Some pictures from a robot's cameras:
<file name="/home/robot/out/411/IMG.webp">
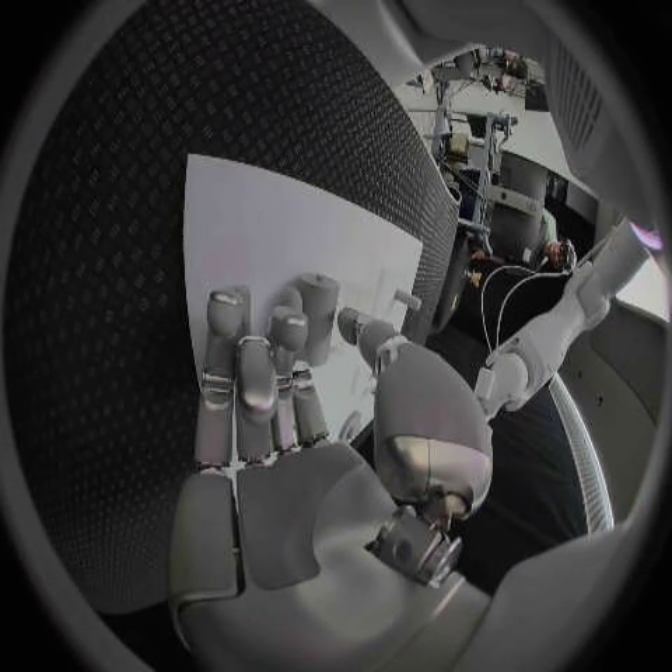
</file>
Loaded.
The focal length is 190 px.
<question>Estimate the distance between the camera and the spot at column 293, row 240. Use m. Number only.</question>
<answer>0.13</answer>
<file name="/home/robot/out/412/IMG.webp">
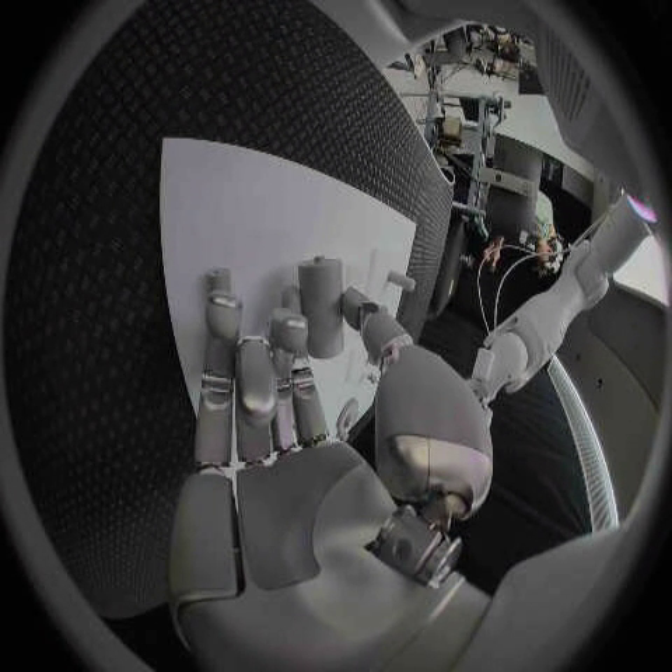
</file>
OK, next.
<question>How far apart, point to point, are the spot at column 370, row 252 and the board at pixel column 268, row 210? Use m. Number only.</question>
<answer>0.15</answer>
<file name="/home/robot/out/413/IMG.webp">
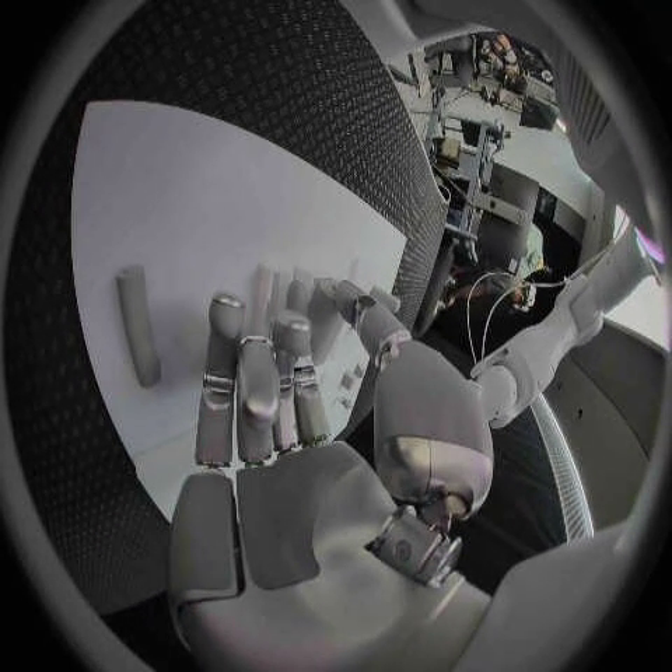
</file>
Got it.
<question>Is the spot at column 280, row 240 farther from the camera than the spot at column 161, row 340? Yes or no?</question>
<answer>Yes.</answer>
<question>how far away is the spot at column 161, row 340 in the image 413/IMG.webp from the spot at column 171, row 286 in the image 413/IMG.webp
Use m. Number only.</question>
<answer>0.03</answer>
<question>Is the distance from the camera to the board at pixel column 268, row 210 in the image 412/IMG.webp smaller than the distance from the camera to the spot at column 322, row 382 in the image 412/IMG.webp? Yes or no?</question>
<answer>Yes.</answer>
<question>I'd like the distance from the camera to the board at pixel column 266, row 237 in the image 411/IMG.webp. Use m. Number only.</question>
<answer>0.12</answer>
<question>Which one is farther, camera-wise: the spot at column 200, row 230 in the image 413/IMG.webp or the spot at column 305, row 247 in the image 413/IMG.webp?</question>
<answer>spot at column 305, row 247 in the image 413/IMG.webp</answer>
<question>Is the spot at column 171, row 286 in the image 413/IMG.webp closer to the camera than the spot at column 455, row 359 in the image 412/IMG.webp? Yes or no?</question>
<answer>Yes.</answer>
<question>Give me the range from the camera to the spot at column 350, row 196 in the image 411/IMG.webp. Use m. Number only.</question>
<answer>0.16</answer>
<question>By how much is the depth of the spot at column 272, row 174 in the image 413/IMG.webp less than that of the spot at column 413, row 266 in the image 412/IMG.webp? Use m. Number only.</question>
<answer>0.29</answer>
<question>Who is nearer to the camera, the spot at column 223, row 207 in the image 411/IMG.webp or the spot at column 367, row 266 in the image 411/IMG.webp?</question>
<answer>spot at column 223, row 207 in the image 411/IMG.webp</answer>
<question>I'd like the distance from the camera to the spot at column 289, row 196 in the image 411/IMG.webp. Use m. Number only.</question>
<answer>0.12</answer>
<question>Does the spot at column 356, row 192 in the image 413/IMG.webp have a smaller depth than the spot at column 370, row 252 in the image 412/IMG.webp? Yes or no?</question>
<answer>Yes.</answer>
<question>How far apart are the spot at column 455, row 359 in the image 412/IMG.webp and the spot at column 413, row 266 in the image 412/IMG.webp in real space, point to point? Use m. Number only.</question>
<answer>1.72</answer>
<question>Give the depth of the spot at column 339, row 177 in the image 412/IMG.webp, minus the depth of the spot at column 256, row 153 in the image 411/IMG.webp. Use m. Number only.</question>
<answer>0.06</answer>
